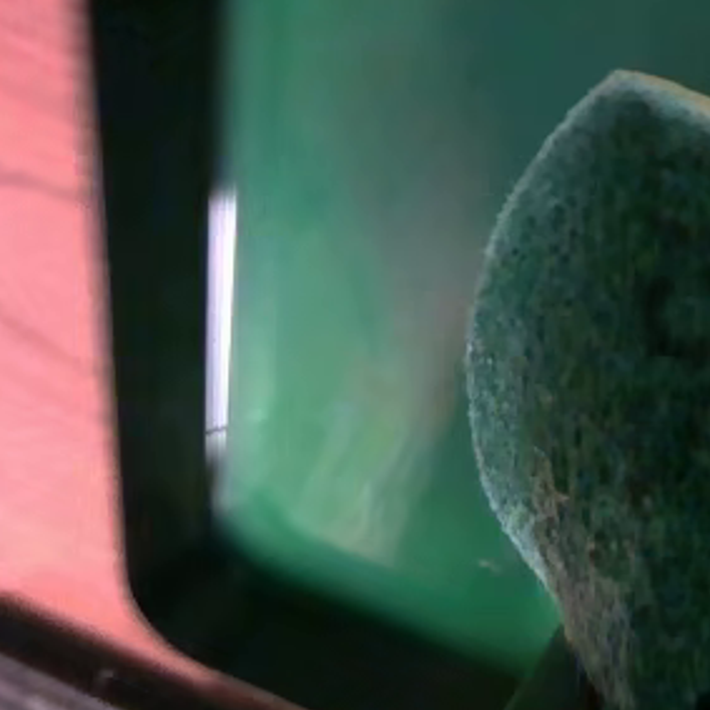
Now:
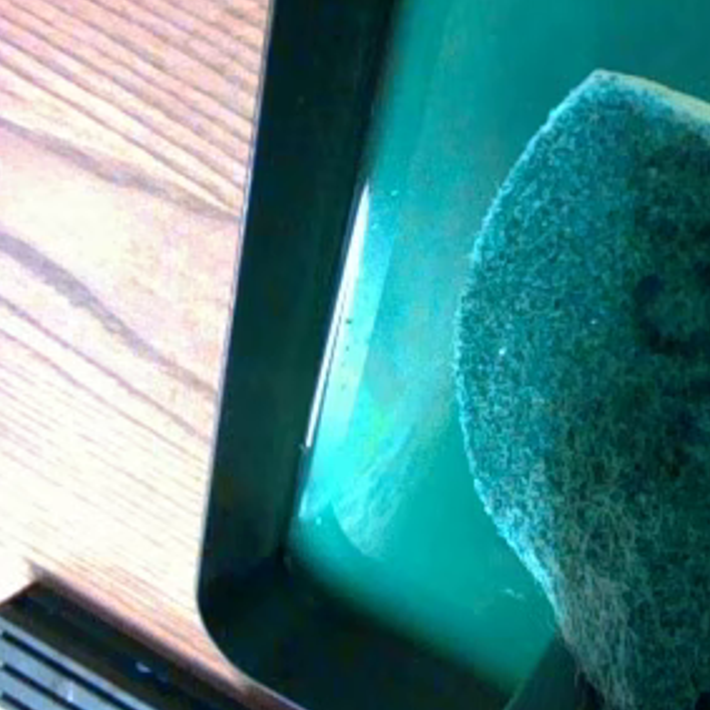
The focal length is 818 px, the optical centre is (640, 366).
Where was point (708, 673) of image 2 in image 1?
on the gripper
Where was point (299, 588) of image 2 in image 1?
[237, 570]
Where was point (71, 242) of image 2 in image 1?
out of view
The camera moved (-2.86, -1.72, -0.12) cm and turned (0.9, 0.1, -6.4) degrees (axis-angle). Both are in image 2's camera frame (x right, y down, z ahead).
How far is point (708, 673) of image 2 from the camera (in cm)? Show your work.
In image 1: it moves with the camera, so can't triangulate
Depth by eye ≈ 7.3 cm
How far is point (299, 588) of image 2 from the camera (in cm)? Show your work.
In image 1: (237, 570)
Lens distortion: small
Corrected for the turn = (237, 570) rotated by (-0.9, -0.1, 6.4) degrees = (213, 537)
Disparity in x = 213 − 299 = -86 px
Pixels from centre = 213 − 640 = -427 px
Depth = (focal length × move right − pixels from centre × move ahead) / disparity = (818 × (-2.86) − (-427) × (-0.12)) / (-86) = (-2339.48 − 51.24) / (-86) = -2390.72 / (-86) = 27.8 cm
